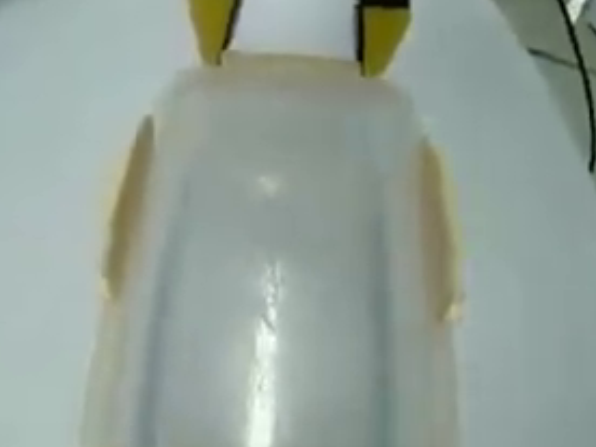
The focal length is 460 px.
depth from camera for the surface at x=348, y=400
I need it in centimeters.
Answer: 16.9
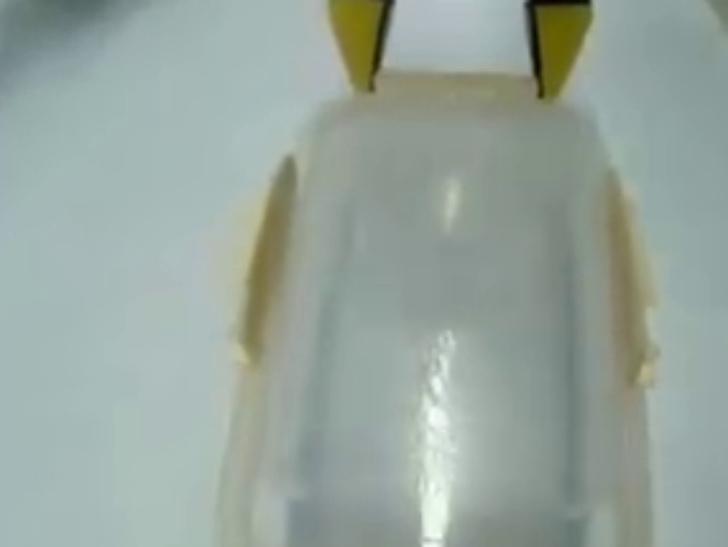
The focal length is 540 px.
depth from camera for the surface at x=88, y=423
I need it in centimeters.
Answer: 22.7
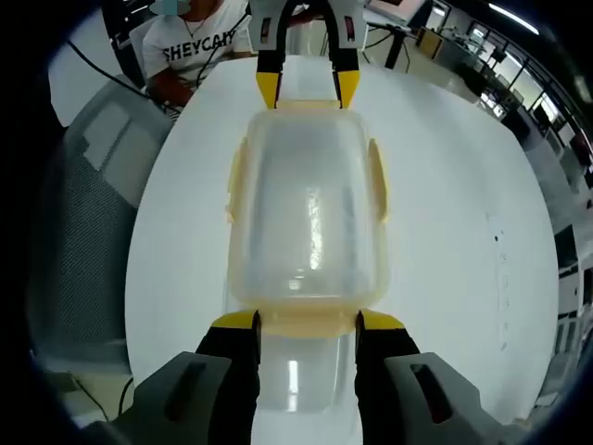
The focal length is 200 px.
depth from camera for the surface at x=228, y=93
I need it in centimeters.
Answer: 30.5
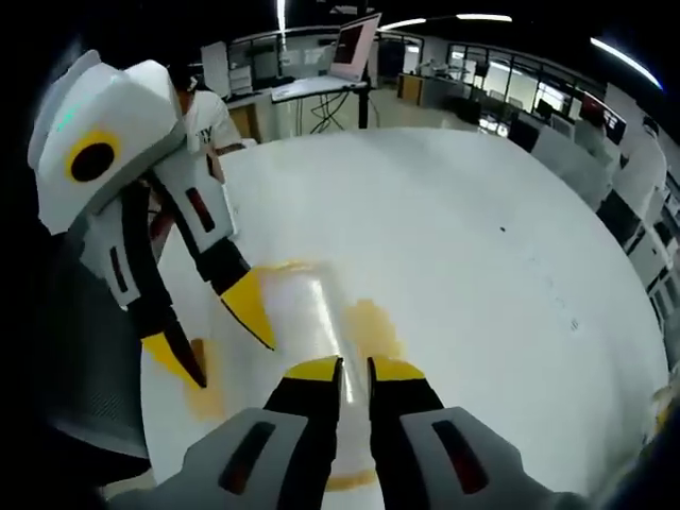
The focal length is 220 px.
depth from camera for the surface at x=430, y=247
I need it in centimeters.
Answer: 29.9
